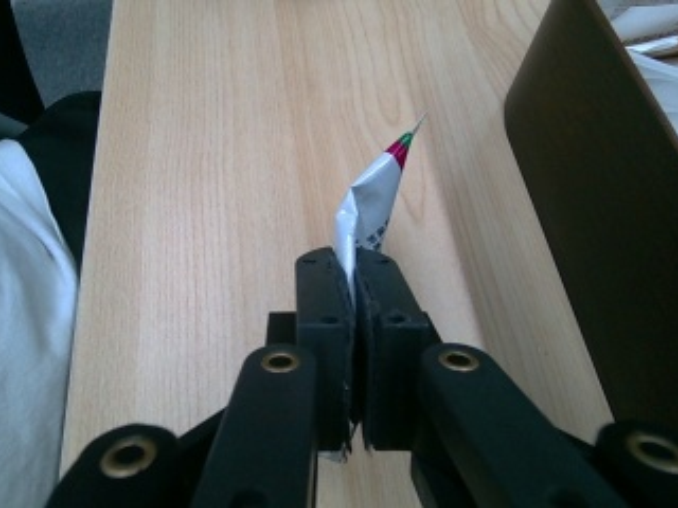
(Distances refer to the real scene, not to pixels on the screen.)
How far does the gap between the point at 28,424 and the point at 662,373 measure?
0.186 m

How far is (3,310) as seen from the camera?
0.152 meters

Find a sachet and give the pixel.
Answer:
(376, 206)

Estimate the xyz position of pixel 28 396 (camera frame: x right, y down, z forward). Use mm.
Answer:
(-103, 47, 144)

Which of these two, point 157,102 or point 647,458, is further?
point 157,102

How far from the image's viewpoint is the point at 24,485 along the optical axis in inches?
5.31

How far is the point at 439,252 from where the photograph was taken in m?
0.168

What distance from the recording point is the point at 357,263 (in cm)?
10.3

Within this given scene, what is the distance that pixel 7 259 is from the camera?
0.164 m

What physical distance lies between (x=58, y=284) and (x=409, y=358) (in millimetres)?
157

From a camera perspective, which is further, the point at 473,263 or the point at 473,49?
the point at 473,49

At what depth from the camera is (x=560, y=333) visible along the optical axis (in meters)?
0.157

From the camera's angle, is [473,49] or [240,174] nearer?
[240,174]

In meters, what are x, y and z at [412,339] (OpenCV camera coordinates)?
(0.012, 0.014, 0.078)

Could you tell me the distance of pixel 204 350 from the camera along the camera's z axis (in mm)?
147

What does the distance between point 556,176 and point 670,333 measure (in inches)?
2.50

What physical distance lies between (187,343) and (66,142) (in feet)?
0.509

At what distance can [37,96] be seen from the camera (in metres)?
0.358
